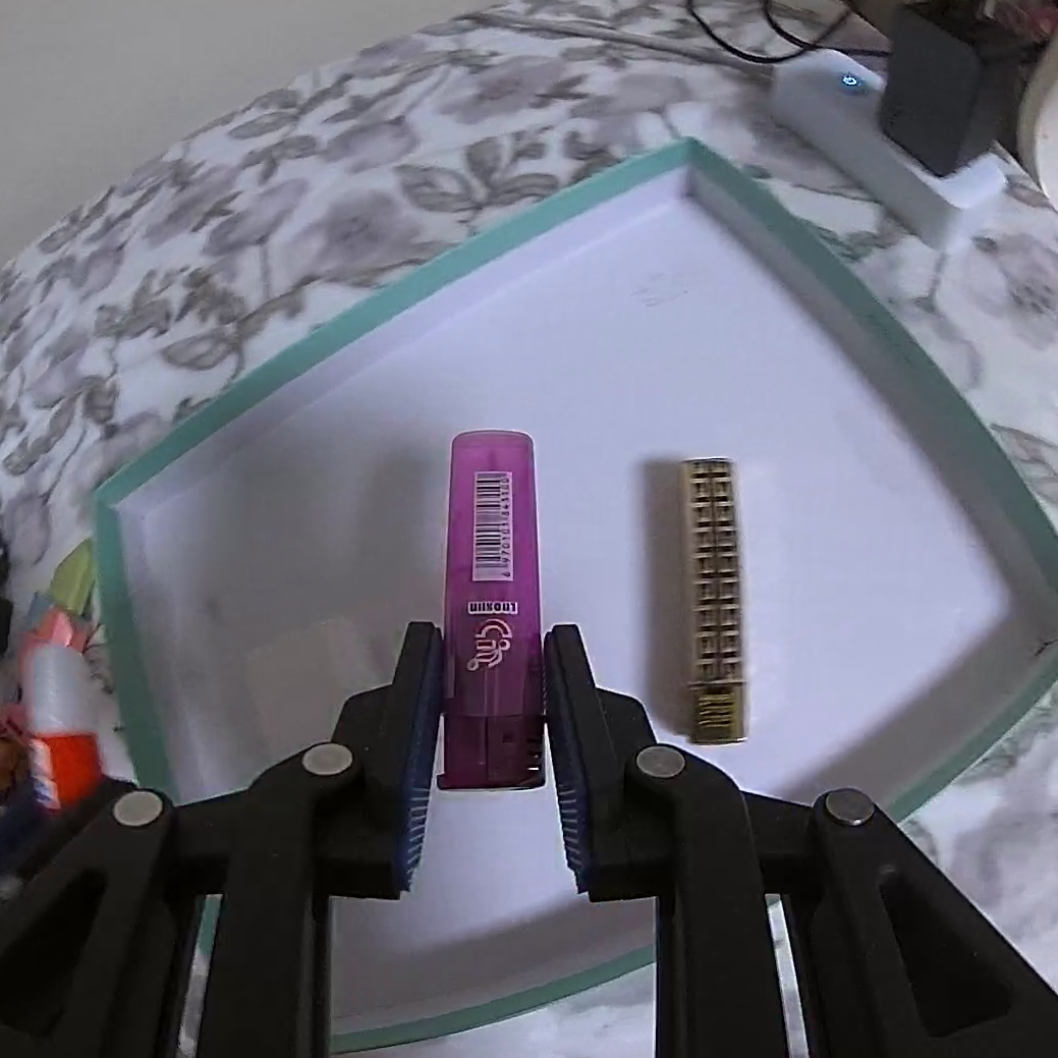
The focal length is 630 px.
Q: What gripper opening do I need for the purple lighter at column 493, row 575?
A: Best guess: 1.8cm.
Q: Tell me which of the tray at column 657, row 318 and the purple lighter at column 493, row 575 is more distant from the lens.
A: That's the tray.
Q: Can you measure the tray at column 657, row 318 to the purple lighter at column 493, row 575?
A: Around 13.6cm, point to point.
